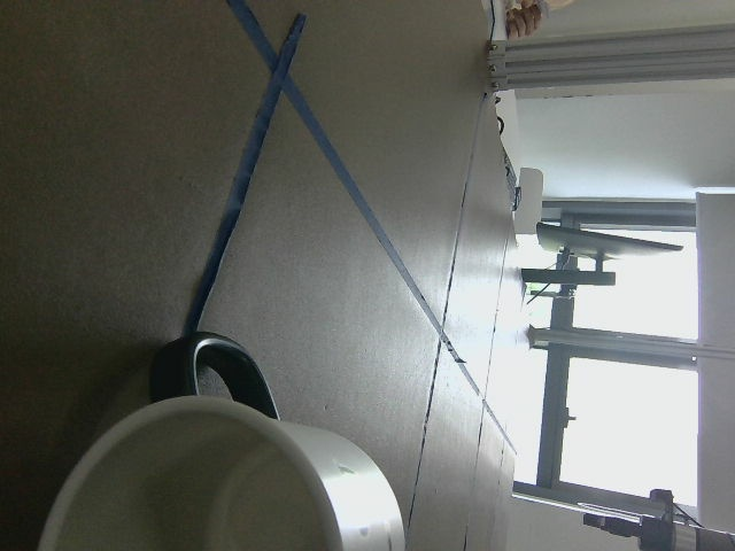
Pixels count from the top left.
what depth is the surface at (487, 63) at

The surface at (487, 63) sits about 72.4 cm away.

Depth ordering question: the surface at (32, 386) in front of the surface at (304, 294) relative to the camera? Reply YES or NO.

YES

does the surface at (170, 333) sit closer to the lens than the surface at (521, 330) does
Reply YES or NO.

YES

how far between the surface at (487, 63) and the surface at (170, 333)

Roughly 65.0 cm in a straight line.

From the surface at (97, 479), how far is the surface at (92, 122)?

About 11.2 cm.

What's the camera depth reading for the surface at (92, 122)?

Depth: 16.7 cm.

